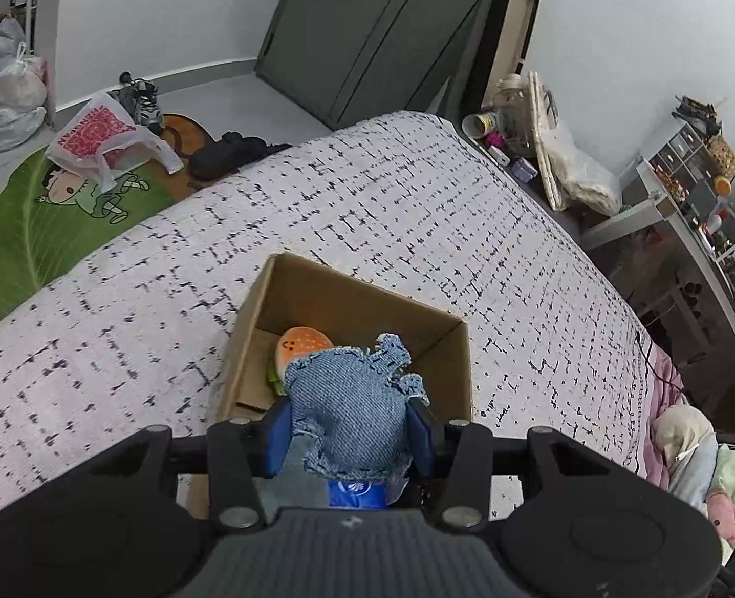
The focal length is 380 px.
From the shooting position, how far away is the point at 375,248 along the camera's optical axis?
43.4 cm

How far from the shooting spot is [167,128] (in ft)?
3.346

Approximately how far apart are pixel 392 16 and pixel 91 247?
1173 mm

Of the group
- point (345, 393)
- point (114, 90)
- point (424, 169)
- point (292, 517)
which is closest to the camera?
point (292, 517)

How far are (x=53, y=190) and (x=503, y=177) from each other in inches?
42.69

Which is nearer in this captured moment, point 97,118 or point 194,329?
point 194,329

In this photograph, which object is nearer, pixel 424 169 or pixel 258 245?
pixel 258 245

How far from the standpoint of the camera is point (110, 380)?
0.229m

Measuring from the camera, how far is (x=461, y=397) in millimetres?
256

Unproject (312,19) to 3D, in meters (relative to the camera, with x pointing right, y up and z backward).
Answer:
(-0.199, 1.094, -1.187)

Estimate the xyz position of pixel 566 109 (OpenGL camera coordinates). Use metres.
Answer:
(0.612, 0.582, -0.952)

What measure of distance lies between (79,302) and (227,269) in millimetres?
138

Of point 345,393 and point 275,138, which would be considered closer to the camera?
point 345,393

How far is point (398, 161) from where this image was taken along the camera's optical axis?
1.782 feet

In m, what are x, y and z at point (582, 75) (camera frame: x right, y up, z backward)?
(0.646, 0.671, -0.861)

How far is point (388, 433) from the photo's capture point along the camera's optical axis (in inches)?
5.19

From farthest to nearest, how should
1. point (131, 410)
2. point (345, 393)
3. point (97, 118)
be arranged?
point (97, 118) → point (131, 410) → point (345, 393)

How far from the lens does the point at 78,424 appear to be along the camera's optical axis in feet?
0.654

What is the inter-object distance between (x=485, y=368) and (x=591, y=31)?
1.079 m

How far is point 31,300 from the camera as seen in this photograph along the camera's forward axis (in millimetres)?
222

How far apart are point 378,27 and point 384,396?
1.384 metres

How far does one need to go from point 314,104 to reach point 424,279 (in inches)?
50.05

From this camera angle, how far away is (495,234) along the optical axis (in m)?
0.568
